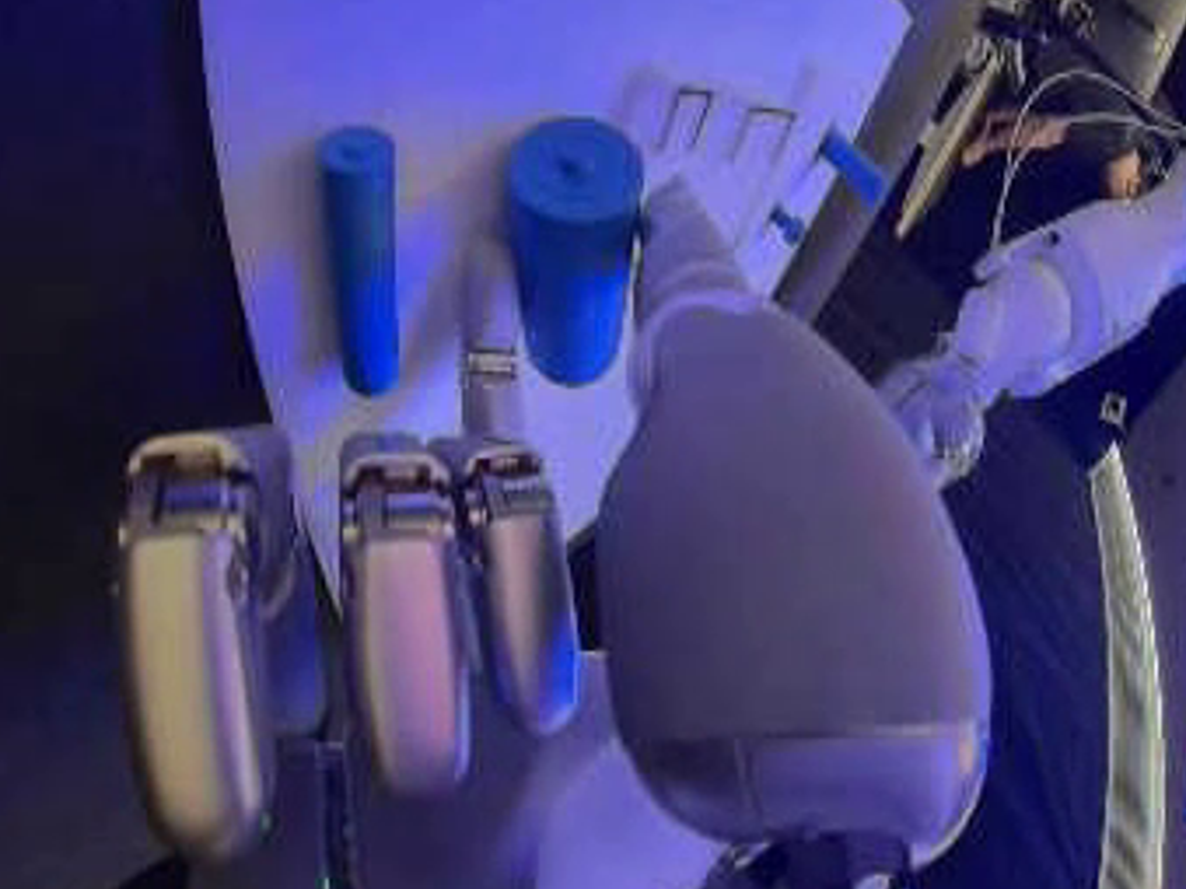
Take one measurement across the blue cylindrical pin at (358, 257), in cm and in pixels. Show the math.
Actual span ≈ 4.7 cm
Opposite edges: (356, 127), (361, 390)
Span in the image = √((361 - 356)² + (390 - 127)²) = 263 px
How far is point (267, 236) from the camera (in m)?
0.082
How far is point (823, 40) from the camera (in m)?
0.184
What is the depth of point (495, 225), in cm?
12.5
